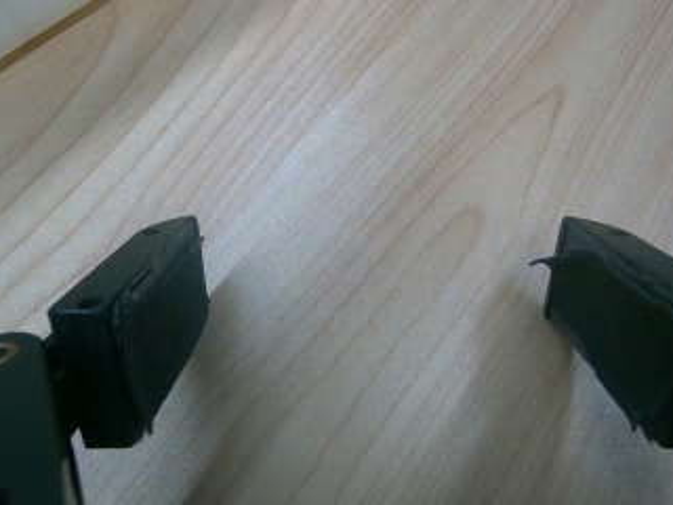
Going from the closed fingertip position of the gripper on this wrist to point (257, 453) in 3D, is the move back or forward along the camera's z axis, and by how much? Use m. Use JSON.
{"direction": "back", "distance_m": 0.021}

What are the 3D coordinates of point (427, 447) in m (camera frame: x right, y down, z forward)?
(0.018, 0.039, 0.090)

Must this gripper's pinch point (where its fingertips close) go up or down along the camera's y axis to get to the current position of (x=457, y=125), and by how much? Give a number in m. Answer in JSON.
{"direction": "up", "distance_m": 0.037}

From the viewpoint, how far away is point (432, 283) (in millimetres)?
105

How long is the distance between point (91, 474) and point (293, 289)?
54 mm

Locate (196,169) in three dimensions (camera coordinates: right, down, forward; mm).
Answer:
(-36, -22, 119)

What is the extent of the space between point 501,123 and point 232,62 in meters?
0.079

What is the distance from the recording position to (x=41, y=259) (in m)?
0.108

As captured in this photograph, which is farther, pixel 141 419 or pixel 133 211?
pixel 133 211

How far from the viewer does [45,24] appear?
13.6 centimetres

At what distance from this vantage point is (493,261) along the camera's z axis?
0.107 meters

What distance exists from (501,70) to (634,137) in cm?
4.1

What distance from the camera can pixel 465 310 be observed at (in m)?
0.102

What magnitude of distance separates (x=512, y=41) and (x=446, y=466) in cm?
12.1

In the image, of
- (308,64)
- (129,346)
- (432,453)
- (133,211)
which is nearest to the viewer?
(129,346)

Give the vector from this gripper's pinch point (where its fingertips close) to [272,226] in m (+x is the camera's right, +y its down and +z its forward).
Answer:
(-0.027, -0.008, 0.000)

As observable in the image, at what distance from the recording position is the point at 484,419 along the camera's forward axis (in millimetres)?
92

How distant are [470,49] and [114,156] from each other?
10.6 cm

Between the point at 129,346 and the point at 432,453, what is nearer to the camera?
the point at 129,346

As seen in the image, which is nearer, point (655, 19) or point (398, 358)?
point (398, 358)

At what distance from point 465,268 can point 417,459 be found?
4.3 centimetres

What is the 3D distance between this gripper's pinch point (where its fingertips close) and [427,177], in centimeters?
2.5

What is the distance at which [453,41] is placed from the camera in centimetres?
13.8

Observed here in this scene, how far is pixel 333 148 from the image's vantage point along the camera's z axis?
121mm

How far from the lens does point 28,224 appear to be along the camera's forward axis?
0.369ft

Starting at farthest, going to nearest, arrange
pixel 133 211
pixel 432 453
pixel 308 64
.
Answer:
1. pixel 308 64
2. pixel 133 211
3. pixel 432 453

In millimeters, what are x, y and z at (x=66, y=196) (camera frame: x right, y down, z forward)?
(-68, -14, 116)
